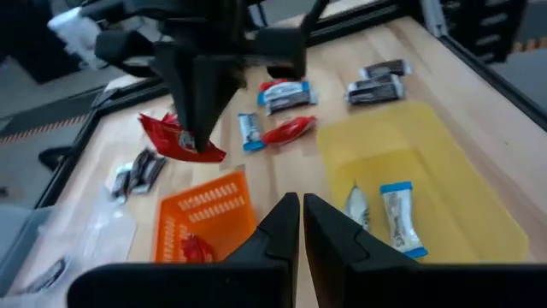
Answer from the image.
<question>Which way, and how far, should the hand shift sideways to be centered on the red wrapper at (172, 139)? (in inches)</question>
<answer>3.7 in to the left.</answer>
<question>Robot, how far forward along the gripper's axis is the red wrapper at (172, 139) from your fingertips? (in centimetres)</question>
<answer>11.6 cm.</answer>
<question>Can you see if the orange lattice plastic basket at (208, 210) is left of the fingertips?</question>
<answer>Yes.</answer>
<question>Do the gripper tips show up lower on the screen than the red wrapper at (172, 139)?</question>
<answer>Yes.</answer>
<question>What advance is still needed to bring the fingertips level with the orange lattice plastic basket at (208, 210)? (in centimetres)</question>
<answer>21.3 cm.</answer>
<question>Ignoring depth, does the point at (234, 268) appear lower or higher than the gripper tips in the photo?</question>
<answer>Lower.</answer>
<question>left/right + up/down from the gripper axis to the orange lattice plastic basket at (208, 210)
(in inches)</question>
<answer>3.9 in to the left and 5.2 in down.</answer>
